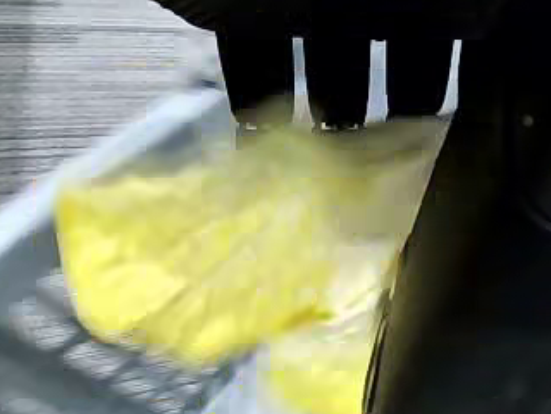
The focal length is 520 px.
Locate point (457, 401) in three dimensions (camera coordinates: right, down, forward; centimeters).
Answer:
(2.6, 2.8, 7.5)

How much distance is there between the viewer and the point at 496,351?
0.065 m

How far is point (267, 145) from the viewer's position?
0.359 ft

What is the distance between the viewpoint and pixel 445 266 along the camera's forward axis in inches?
2.54

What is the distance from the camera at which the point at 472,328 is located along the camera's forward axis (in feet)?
0.212

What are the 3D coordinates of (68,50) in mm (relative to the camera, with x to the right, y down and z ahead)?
(-291, -228, 830)

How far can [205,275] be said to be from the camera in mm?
112

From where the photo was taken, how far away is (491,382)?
0.227ft

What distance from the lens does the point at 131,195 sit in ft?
0.379

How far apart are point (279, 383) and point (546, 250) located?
0.068 metres

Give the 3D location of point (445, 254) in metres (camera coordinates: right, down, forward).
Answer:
(0.021, 0.006, 0.064)

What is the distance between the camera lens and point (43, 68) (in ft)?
2.677

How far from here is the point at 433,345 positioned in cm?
7.1

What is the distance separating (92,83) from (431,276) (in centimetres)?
81.2

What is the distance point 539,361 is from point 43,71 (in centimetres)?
85.5
